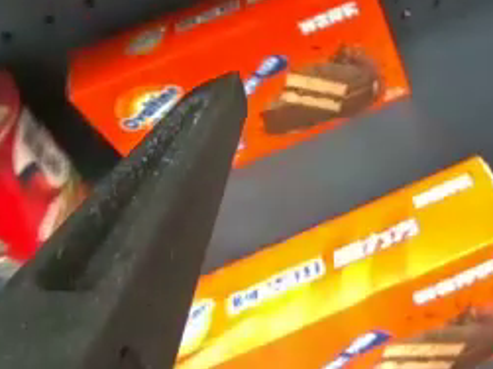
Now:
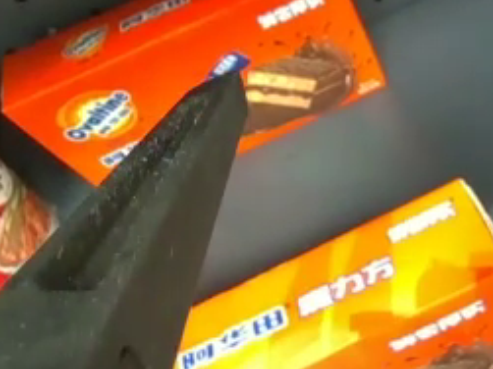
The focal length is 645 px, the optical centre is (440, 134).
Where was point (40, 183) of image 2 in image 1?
[89, 170]
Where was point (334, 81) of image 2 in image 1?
[363, 86]
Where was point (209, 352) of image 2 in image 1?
[255, 295]
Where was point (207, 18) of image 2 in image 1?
[254, 23]
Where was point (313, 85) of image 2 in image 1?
[344, 89]
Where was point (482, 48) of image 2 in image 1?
out of view
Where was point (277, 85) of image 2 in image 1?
[312, 87]
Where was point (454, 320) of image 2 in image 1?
[470, 278]
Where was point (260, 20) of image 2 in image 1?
[300, 26]
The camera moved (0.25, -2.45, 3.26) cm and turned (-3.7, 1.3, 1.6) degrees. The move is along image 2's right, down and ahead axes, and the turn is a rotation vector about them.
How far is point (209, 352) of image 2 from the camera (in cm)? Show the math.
In image 1: (255, 295)
Lens distortion: small
Corrected for the turn = (255, 295) rotated by (3.7, -1.3, -1.6) degrees = (246, 258)
Shift in y = 258 − 352 = -94 px
Pixels from centre = 258 − 134 = 124 px
Depth = (focal length × move down − pixels from centre × move ahead) ÷ shift = (645 × (-2.45) − 124 × 3.26) ÷ (-94) = (-1580.25 − 404.24) ÷ (-94) = -1984.49 ÷ (-94) = 21.1 cm
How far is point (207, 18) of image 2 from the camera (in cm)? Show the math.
In image 1: (254, 23)
Lens distortion: small
Corrected for the turn = (254, 23) rotated by (3.7, -1.3, -1.6) degrees = (232, -16)
Shift in y = -16 − 18 = -34 px
Pixels from centre = -16 − 134 = -150 px
Depth = (focal length × move down − pixels from centre × move ahead) ÷ shift = (645 × (-2.45) − (-150) × 3.26) ÷ (-34) = (-1580.25 − (-489)) ÷ (-34) = -1091.25 ÷ (-34) = 32.1 cm
